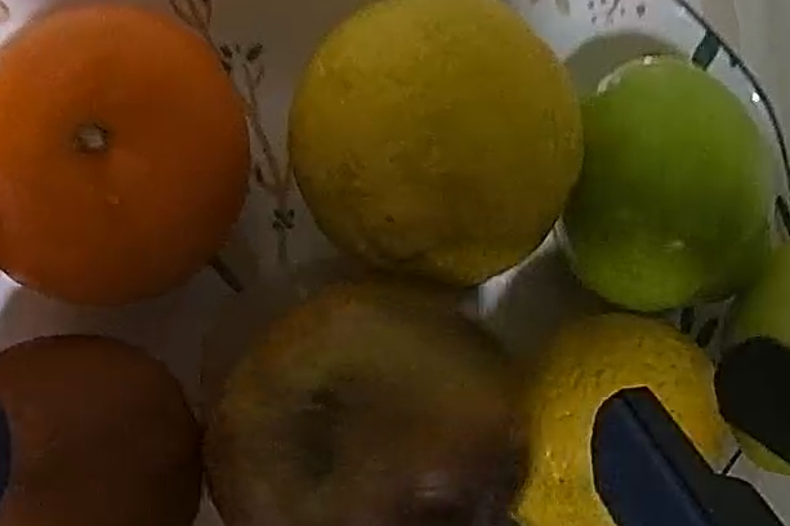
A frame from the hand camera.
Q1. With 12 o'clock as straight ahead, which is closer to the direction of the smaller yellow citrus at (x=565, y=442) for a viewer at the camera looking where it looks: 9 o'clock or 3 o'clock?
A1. 3 o'clock

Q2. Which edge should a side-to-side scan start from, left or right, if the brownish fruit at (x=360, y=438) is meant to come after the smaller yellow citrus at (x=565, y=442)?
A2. right

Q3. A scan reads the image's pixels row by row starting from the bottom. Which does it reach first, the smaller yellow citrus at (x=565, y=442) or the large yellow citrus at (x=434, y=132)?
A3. the smaller yellow citrus

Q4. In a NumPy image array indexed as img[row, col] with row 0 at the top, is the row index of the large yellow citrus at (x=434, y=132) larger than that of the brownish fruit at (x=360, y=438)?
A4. no

